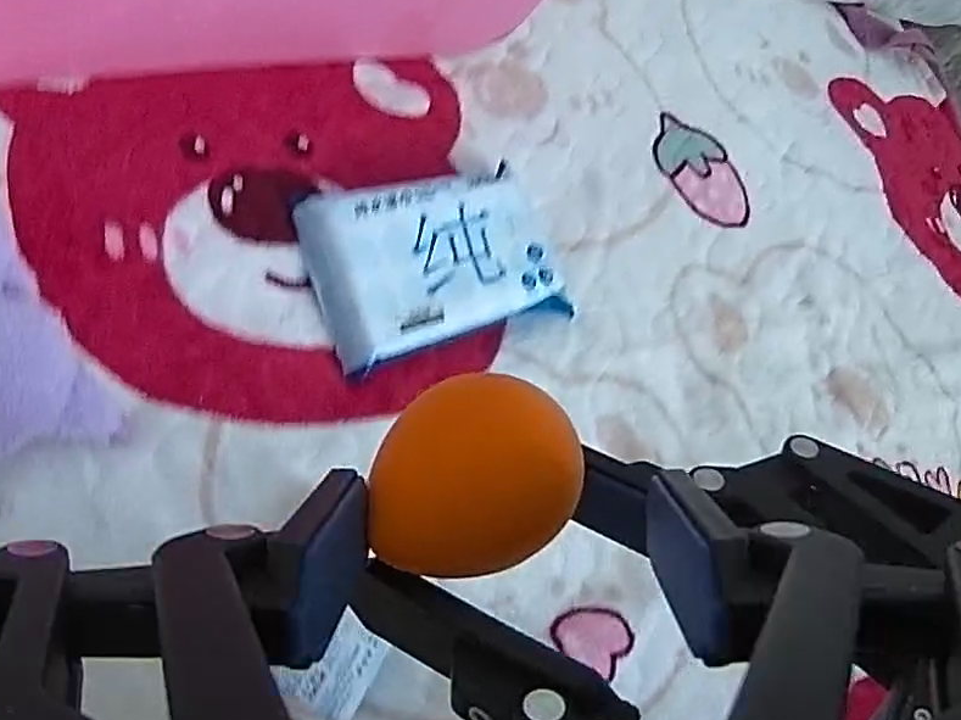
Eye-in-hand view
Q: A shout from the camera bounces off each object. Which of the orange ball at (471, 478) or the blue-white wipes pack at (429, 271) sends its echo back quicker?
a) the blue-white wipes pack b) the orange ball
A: b)
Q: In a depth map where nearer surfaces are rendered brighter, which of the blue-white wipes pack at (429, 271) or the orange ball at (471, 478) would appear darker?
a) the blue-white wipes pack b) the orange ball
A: a)
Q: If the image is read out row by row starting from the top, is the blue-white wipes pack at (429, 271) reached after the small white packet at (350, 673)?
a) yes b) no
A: b)
